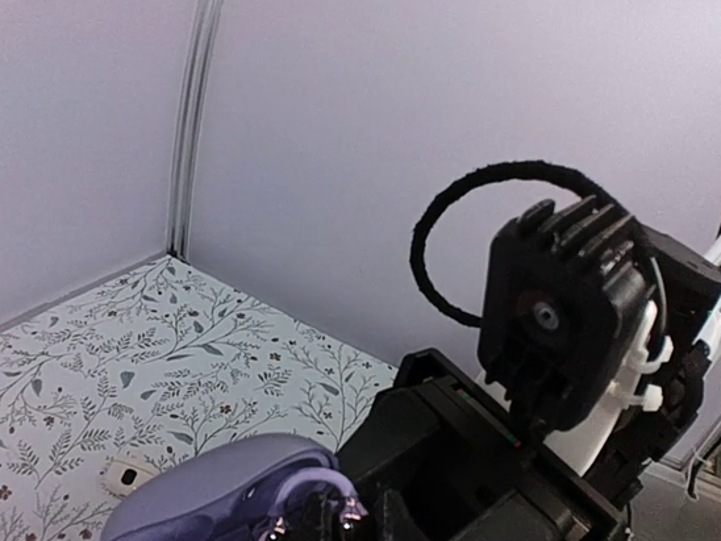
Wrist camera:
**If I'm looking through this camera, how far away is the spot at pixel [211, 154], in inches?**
About 30 in.

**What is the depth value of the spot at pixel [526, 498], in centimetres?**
About 11 cm.

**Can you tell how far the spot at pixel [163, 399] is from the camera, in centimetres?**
About 49 cm.

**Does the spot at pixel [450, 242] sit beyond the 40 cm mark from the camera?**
Yep.

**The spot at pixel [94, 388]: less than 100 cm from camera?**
Yep.

